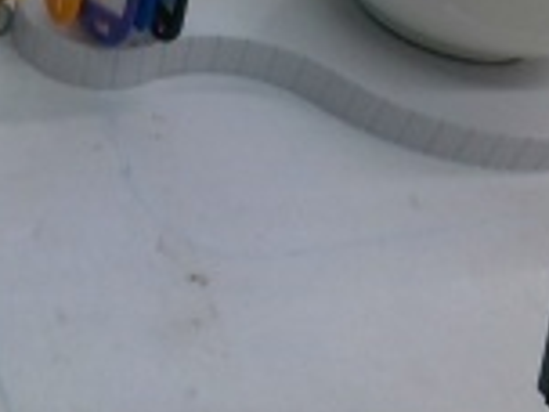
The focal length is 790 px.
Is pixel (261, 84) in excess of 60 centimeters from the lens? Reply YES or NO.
NO
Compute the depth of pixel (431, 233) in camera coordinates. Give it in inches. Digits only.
10.4
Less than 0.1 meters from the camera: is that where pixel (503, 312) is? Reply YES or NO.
NO
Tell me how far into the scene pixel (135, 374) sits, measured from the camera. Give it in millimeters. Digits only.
195
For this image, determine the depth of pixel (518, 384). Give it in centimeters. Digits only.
23.2
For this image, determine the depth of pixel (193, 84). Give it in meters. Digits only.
0.279
